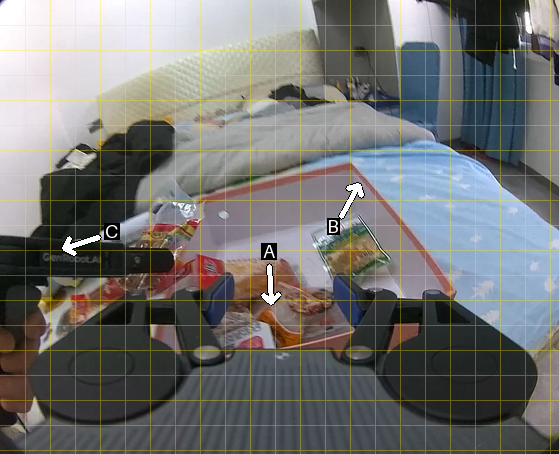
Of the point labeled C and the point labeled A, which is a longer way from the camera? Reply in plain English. The farther one is the point labeled A.
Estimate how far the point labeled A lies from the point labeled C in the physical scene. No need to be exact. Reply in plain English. That's roughly 27 cm.
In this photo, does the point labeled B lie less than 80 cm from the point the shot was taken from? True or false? true
